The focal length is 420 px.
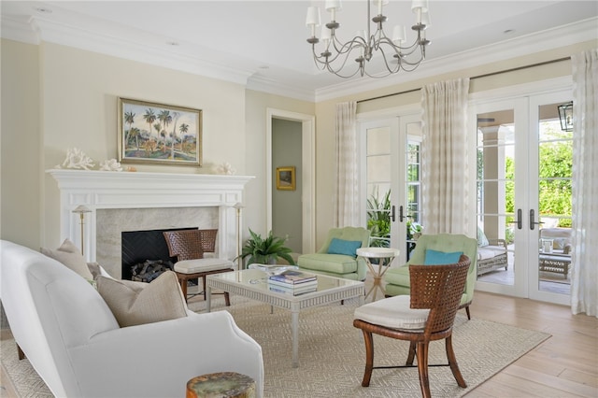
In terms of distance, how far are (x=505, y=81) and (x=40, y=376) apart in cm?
531

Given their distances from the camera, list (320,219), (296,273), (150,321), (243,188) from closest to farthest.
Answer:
(150,321), (296,273), (243,188), (320,219)

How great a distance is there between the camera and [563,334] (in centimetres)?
366

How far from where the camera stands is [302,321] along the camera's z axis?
3.99 metres

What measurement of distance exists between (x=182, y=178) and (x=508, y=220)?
3979mm

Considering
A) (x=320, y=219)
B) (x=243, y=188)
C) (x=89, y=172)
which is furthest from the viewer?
(x=320, y=219)

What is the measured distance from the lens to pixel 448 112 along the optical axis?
5.30 metres

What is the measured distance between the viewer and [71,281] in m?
1.73

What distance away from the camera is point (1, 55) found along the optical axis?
4250mm

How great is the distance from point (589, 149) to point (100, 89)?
5.20 m

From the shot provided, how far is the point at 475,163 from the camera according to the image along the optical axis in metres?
5.30

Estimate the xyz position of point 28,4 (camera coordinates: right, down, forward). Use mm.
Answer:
(-2518, -1813, 3891)

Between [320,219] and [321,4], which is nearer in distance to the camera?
[321,4]

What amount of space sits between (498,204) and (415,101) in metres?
1.79

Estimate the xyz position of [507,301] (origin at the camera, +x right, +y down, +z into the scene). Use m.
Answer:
(2.38, 1.16, 4.76)

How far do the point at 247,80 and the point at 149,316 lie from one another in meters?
4.77

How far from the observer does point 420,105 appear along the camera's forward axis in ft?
18.9

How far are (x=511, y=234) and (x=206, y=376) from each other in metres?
4.37

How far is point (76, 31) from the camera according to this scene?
441 centimetres

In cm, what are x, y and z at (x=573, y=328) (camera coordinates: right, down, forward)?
(250, 118, 381)

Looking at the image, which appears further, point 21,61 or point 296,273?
point 21,61

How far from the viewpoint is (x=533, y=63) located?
186 inches

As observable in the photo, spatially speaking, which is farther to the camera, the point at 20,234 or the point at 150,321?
the point at 20,234
